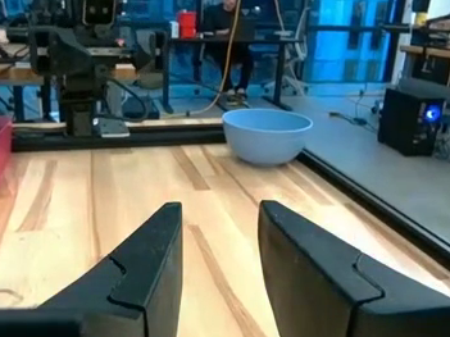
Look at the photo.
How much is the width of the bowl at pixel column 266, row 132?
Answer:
12.5cm
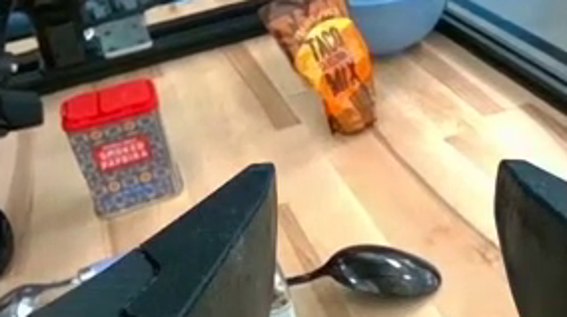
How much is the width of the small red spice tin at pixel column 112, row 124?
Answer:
6.0cm
